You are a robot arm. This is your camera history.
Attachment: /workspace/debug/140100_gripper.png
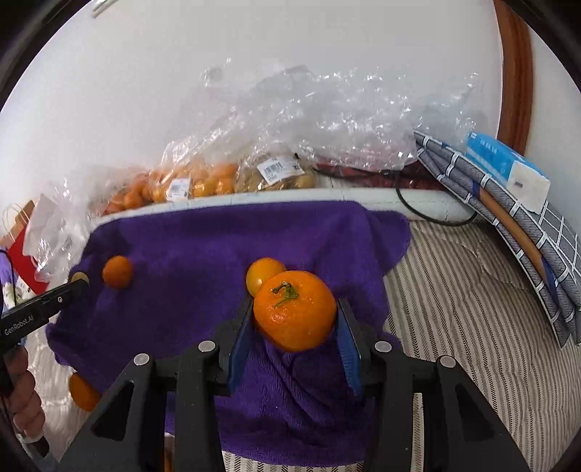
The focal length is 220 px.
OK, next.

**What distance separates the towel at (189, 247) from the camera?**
The towel at (189, 247) sits 233 millimetres from the camera.

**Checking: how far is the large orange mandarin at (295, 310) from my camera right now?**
The camera is separated from the large orange mandarin at (295, 310) by 97 millimetres.

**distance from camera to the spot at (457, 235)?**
From the lens, the spot at (457, 235) is about 210 millimetres away.

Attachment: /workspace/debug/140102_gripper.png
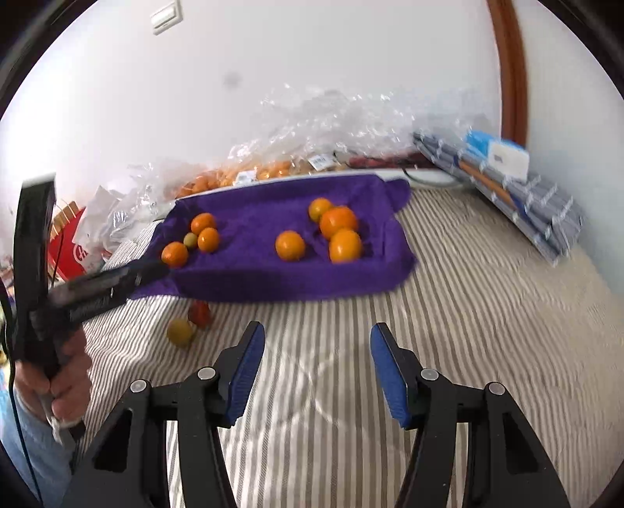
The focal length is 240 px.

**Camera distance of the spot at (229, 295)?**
In this image, the depth of the spot at (229, 295) is roughly 235 millimetres.

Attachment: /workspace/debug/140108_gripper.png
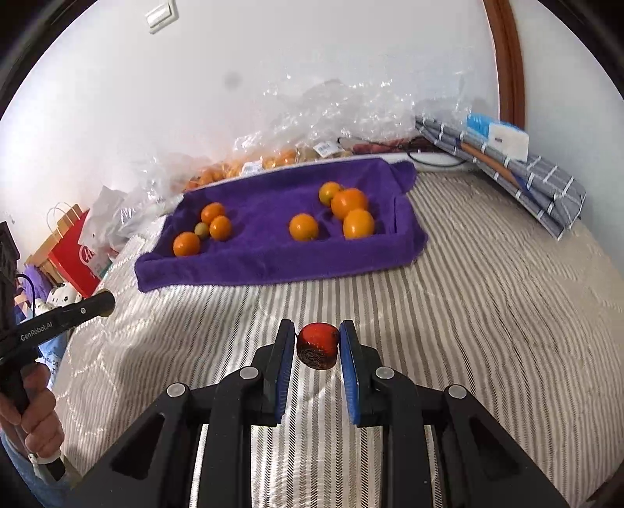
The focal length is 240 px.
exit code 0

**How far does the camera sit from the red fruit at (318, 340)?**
Along the camera's viewing axis, the red fruit at (318, 340) is 110 millimetres out.

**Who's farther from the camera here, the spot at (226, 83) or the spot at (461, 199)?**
Depth comparison of the spot at (226, 83) and the spot at (461, 199): the farther is the spot at (226, 83).

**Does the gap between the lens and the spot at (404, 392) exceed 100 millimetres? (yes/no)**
no

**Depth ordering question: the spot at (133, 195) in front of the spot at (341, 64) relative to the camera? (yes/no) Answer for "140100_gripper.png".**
no

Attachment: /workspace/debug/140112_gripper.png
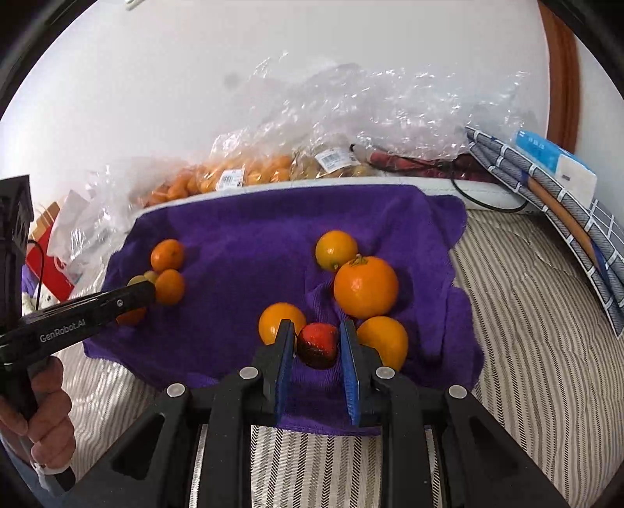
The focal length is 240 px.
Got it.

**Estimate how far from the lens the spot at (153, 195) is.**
The spot at (153, 195) has a depth from the camera of 314 millimetres.

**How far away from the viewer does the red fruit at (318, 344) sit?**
Seen from the camera, the red fruit at (318, 344) lies at a depth of 109 millimetres.

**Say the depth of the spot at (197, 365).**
In this image, the depth of the spot at (197, 365) is roughly 154 millimetres.

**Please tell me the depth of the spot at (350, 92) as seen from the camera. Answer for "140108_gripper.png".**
In camera coordinates, the spot at (350, 92) has a depth of 394 millimetres.

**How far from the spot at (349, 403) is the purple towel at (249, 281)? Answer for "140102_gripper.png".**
The spot at (349, 403) lies at a distance from the purple towel at (249, 281) of about 140 millimetres.

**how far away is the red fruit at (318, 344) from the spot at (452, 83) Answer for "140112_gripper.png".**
A straight line from the spot at (452, 83) to the red fruit at (318, 344) would be 398 millimetres long.

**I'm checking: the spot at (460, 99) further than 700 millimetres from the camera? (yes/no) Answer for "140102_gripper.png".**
no

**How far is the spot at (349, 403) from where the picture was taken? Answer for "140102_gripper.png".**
The estimated depth of the spot at (349, 403) from the camera is 148 millimetres.

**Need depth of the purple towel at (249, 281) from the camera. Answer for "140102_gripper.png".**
The purple towel at (249, 281) is at a depth of 222 millimetres.

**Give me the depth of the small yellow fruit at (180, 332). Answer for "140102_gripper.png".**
The range from the camera to the small yellow fruit at (180, 332) is 198 millimetres.

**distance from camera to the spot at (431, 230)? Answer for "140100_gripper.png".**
Seen from the camera, the spot at (431, 230) lies at a depth of 220 millimetres.

